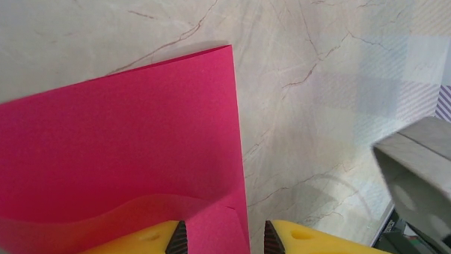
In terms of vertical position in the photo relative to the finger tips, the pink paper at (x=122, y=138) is further up.
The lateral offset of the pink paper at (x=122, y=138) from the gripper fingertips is 25 mm to the left.
